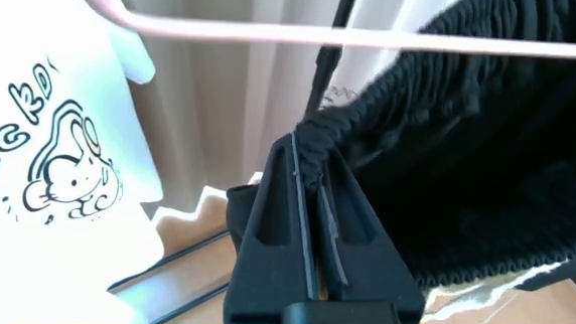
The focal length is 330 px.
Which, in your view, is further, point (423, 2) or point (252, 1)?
point (423, 2)

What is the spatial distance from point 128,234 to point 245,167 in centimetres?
55.2

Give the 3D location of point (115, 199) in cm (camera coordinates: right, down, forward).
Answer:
(-26.1, 5.8, 48.8)

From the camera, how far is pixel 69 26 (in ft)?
1.237

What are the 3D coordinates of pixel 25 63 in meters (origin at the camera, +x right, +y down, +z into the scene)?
(-0.245, -0.092, 0.297)

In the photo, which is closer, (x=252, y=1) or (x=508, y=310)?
(x=252, y=1)

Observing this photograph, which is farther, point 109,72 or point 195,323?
point 195,323

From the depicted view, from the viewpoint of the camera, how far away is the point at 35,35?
0.317m

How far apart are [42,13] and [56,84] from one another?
7.3 cm

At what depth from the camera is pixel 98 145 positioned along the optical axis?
44.9cm

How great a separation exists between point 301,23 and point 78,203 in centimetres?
57.2

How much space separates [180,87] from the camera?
0.710 metres

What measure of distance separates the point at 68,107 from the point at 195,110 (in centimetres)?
48.1

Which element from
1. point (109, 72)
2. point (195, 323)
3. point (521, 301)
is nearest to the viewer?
point (109, 72)

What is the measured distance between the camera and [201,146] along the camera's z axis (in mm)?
988

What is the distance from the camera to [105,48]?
0.448 metres

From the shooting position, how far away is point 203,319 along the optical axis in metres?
0.970

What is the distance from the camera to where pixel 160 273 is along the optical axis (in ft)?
3.382

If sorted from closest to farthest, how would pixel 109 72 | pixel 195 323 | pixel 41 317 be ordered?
pixel 41 317 < pixel 109 72 < pixel 195 323

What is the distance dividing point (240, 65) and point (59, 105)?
1.380ft

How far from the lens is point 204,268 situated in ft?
3.469

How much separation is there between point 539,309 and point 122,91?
1.460 metres

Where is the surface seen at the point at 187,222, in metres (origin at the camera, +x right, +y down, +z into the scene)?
(-0.350, 0.215, 1.141)
